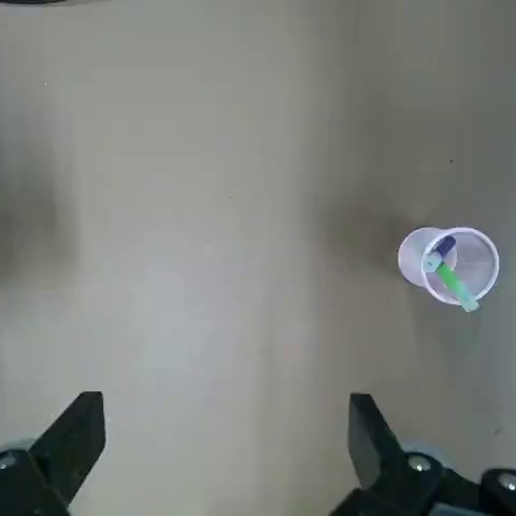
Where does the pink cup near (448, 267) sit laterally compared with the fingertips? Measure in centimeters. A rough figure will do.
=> Right: 24 cm.
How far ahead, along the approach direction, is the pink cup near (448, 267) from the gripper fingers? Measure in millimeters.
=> 352 mm.
